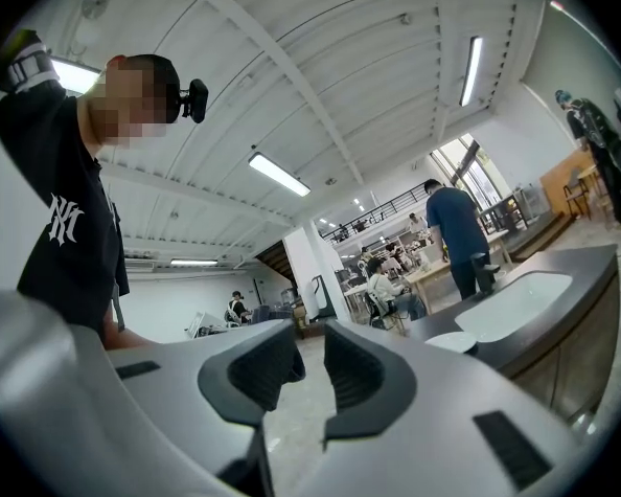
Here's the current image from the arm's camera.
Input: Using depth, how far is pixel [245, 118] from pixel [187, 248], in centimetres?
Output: Straight line: 294.7 cm.
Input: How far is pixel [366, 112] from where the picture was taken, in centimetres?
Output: It's about 169.2 cm away.
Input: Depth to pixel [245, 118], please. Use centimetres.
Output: That's 131.7 cm.
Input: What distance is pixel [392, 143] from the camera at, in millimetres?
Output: 2442 mm, roughly.
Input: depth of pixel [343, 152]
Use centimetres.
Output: I'd estimate 213.1 cm.
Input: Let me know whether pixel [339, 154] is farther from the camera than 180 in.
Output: no
